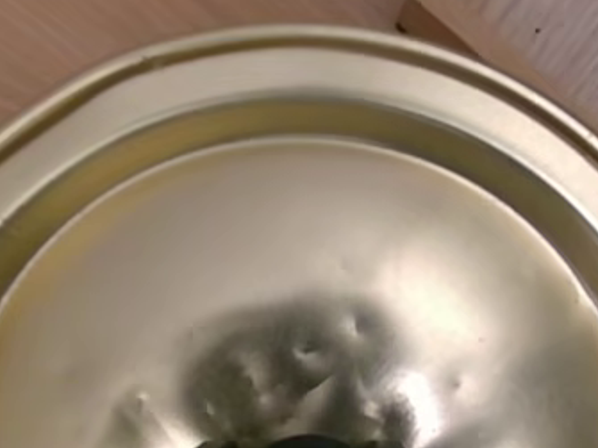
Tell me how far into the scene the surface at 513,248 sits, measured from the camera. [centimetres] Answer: approx. 13.6cm
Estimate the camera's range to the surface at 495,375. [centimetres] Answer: approx. 13.6cm
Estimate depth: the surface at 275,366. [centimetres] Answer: approx. 13.9cm
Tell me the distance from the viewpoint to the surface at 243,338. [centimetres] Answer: approx. 14.0cm
